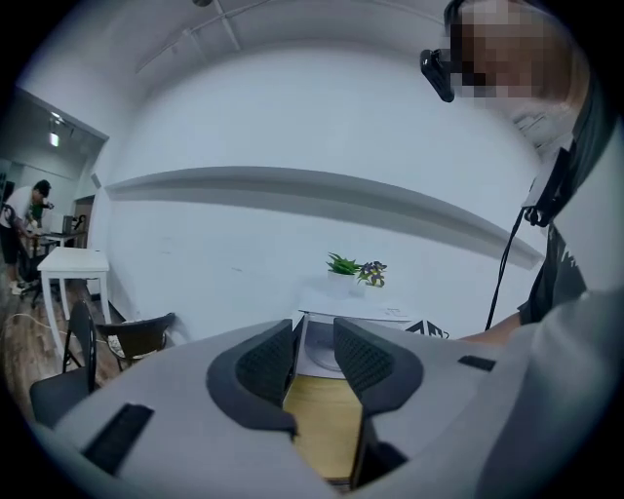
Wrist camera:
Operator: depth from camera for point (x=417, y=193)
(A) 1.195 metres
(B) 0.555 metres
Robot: (B)
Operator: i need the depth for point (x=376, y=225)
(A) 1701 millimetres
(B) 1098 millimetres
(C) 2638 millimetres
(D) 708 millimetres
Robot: (D)
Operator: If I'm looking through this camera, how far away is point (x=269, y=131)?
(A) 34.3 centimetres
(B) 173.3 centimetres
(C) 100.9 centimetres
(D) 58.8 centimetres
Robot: (D)
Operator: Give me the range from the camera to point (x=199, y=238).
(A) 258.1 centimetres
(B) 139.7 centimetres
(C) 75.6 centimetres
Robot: (C)
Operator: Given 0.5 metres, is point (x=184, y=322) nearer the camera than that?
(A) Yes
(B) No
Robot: (B)
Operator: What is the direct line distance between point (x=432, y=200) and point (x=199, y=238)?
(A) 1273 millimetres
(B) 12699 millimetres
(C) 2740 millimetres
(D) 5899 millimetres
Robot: (A)
